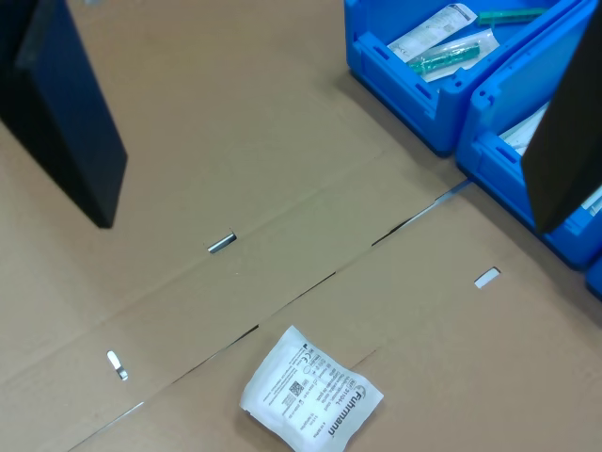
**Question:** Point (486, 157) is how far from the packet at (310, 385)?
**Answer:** Approximately 25.0 cm.

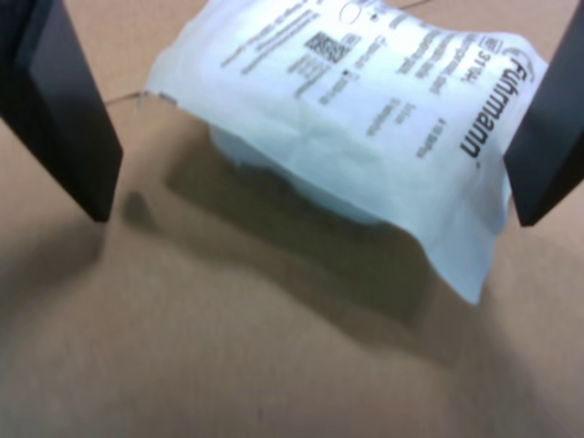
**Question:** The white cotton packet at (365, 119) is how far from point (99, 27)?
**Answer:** Approximately 10.3 cm.

